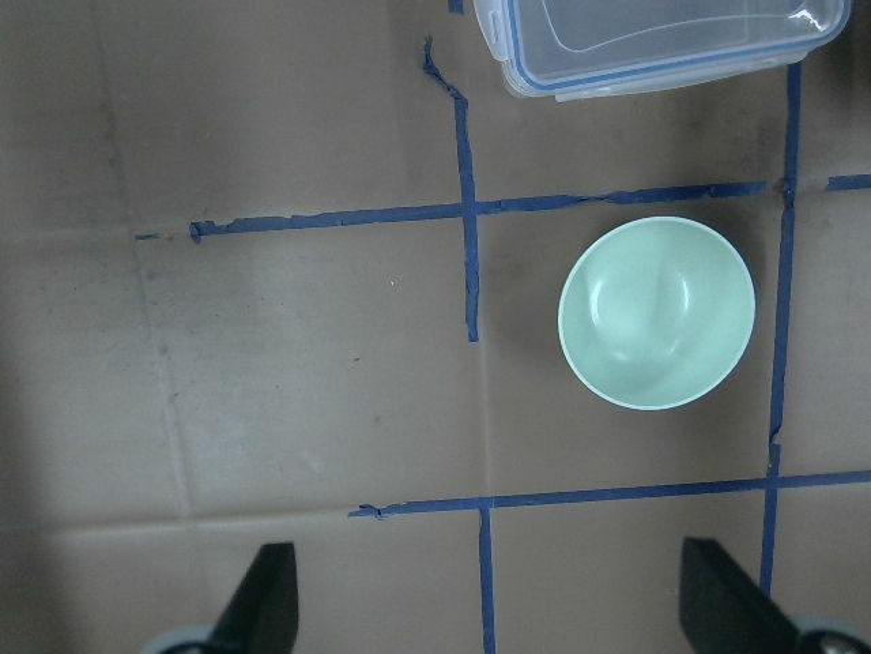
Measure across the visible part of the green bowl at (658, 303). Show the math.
Real size ≈ 13.5 cm
Edge pixels: (585, 384), (727, 241)
Apparent size = √((727 − 585)² + (384 − 241)²) = 202 px
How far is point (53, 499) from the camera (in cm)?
51.9
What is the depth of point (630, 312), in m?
0.482
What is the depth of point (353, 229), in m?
0.471
